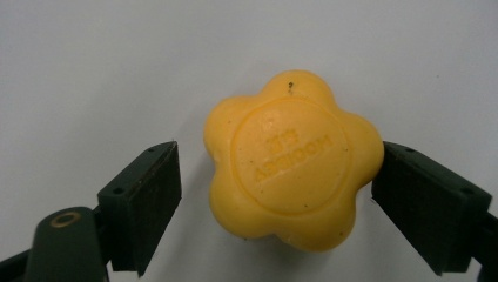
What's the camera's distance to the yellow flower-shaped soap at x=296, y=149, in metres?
0.084 m or so.
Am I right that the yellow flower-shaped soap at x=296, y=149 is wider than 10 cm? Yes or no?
no
